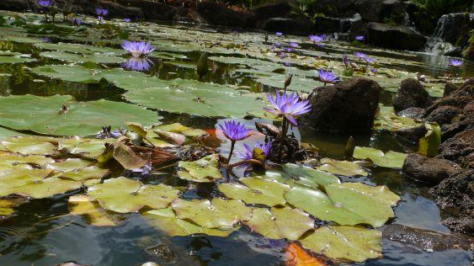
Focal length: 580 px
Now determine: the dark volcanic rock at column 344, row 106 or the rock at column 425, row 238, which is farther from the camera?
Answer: The dark volcanic rock.
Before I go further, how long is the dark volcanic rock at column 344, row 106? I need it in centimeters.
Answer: 31.1 cm.
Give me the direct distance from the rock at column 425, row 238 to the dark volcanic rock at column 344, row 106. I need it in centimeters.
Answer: 86.8 cm.
